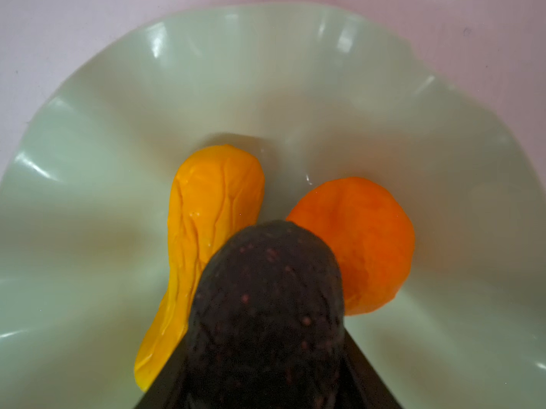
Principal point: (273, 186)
The camera defines the axes x right, y down, z forward. What's the position of the dark avocado relative to it in centimeters?
[0.1, 3.3, 6.4]
